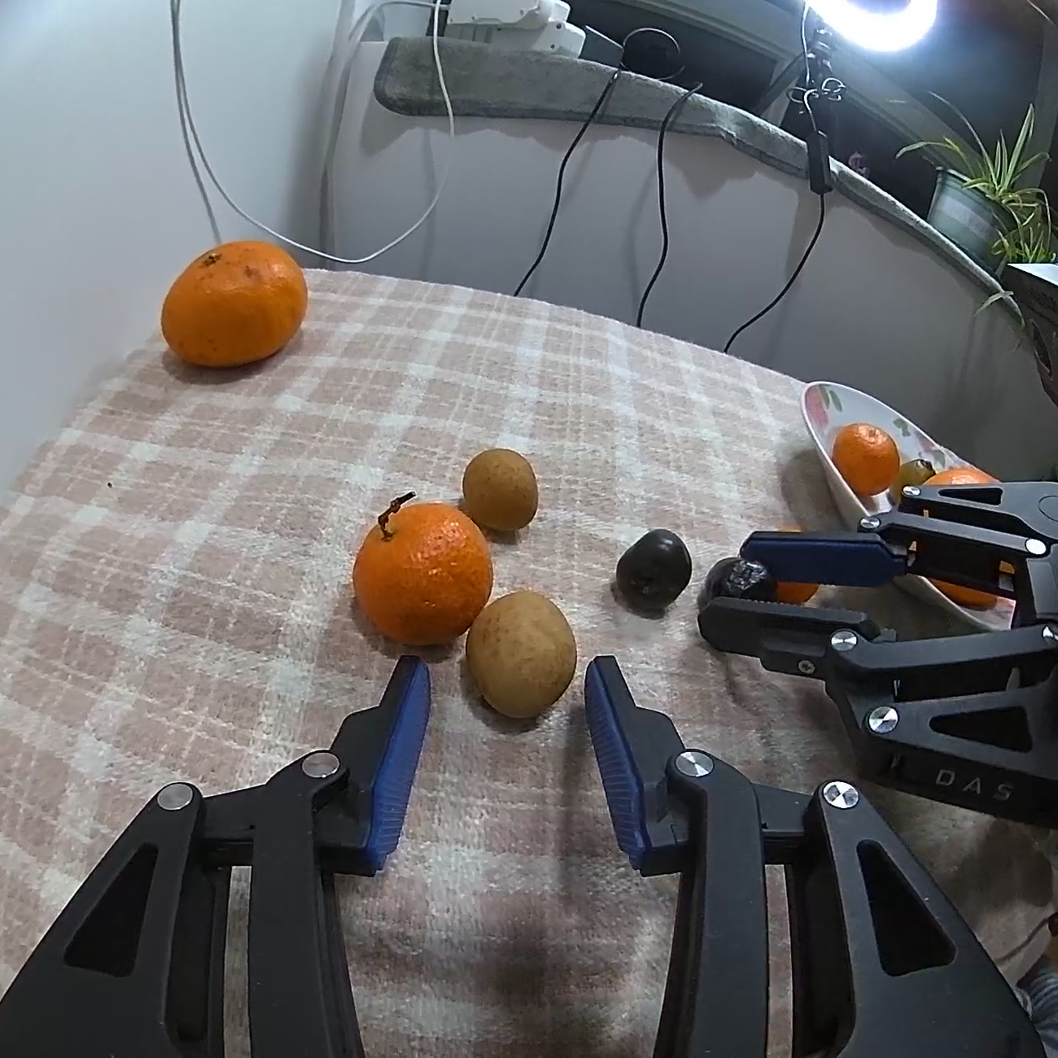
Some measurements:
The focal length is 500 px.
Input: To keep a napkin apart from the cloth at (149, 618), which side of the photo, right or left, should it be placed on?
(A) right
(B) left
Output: (A) right
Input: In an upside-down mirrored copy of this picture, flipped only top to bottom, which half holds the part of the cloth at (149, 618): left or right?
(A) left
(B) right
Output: (A) left
